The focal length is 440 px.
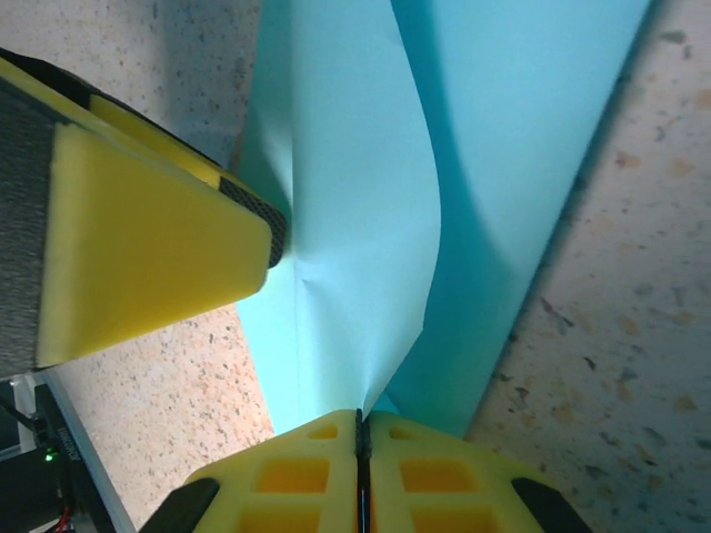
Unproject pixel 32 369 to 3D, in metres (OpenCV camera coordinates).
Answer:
(-0.047, 0.014, 0.063)

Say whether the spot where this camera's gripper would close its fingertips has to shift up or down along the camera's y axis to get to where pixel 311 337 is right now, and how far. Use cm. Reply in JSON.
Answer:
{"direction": "up", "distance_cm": 1.8}

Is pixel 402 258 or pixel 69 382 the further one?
pixel 69 382

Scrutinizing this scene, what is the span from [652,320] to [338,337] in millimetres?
62

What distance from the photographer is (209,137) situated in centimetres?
14.6

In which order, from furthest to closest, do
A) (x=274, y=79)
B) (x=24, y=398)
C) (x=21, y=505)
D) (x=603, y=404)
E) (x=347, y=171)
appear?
(x=24, y=398), (x=21, y=505), (x=274, y=79), (x=347, y=171), (x=603, y=404)

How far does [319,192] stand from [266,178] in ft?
0.09

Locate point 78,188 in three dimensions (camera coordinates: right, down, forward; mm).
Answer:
(-38, -11, 59)

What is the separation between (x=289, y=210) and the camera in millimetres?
119

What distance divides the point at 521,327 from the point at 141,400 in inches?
8.73

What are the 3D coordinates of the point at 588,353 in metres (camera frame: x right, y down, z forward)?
(0.038, 0.014, 0.071)

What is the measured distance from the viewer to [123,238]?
2.51 inches

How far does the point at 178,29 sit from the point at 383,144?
0.11 meters

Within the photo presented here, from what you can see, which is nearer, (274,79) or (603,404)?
(603,404)

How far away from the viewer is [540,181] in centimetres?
7.2

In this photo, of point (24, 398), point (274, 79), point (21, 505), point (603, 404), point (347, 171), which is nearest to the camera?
point (603, 404)

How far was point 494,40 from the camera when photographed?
0.07 m

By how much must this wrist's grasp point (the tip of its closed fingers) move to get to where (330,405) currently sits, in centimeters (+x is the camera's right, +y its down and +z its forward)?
(-0.8, -0.2, 1.3)

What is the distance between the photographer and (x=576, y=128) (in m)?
0.07

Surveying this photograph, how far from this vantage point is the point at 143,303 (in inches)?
2.69

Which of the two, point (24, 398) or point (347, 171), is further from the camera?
point (24, 398)

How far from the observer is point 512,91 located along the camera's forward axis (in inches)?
2.84

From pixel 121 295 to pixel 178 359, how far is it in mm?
137

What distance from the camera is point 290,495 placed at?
0.195ft

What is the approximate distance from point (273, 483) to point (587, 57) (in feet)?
0.28

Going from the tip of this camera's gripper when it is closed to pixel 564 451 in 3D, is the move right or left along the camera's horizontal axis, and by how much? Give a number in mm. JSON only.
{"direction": "right", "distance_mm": 35}

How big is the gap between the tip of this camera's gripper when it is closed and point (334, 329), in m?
0.02
